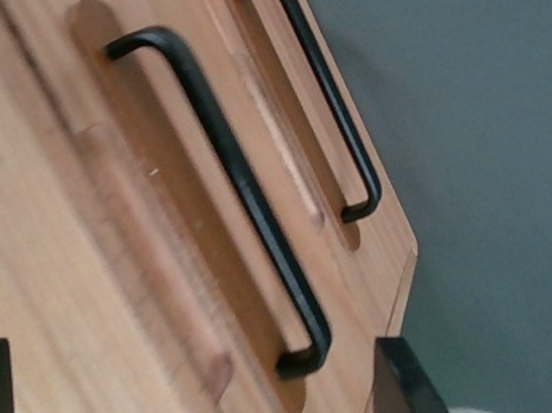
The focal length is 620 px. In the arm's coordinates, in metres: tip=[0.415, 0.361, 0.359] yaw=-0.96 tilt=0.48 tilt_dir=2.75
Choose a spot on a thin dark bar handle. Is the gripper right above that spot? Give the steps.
Thin dark bar handle: at (304, 360)
Spot straight below the gripper: (409, 35)
Offset right in the picture ≈ 0.002 m
Offset up in the picture ≈ -0.088 m
Picture right, in the arm's axes = (cos(yaw), sin(yaw)) = (cos(-0.96), sin(-0.96)) = (0.574, -0.819)
Picture up, in the arm's axes = (-sin(yaw), cos(yaw)) = (0.819, 0.574)
Move = offset right × picture right + offset up × picture up = 0.002 × (0.574, -0.819) + (-0.088) × (0.819, 0.574) = (-0.071, -0.052) m
New position = tip + move = (0.415, 0.361) + (-0.071, -0.052) = (0.344, 0.309) m
Length of the move = √((-0.071)² + (-0.052)²) = 0.088 m
Lined up (within 0.02 m)? 0.088 ≥ 0.02, so no
